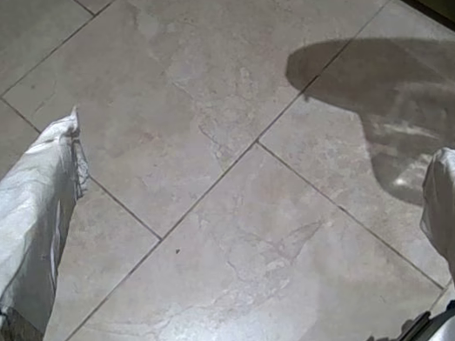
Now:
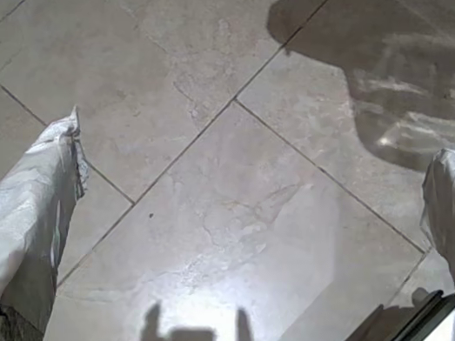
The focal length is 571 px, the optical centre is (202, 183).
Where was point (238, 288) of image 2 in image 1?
[263, 322]
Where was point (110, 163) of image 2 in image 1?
[138, 201]
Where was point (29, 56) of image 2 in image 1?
[61, 100]
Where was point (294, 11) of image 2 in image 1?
[311, 61]
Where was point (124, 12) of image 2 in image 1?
[152, 60]
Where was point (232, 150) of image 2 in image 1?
[255, 189]
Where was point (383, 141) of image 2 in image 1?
[399, 181]
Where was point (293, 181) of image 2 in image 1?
[314, 219]
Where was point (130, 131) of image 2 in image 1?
[157, 171]
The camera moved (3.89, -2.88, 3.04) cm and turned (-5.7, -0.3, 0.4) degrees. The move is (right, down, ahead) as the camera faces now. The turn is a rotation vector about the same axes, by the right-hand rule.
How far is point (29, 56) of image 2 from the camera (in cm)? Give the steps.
In image 1: (61, 100)
Lens distortion: small
With the camera's turn undone = (61, 100) rotated by (5.7, 0.3, -0.4) degrees = (61, 42)
Shift in x = 61 - 29 = 32 px
Pixels from centre = 61 - 202 = -141 px
Depth = (focal length · move right - pixels from centre · move ahead) / shift = (571 · 3.89 - (-141) · 3.04) / 32 = (2221.19 - (-428.64)) / 32 = 2649.83 / 32 = 82.8 cm
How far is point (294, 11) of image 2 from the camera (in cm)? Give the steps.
In image 1: (311, 61)
Lens distortion: small
With the camera's turn undone = (311, 61) rotated by (5.7, 0.3, -0.4) degrees = (316, -1)
Shift in x = 316 - 294 = 22 px
Pixels from centre = 316 - 202 = 114 px
Depth = (focal length · move right - pixels from centre · move ahead) / shift = (571 · 3.89 - 114 · 3.04) / 22 = (2221.19 - 346.56) / 22 = 1874.63 / 22 = 85.2 cm
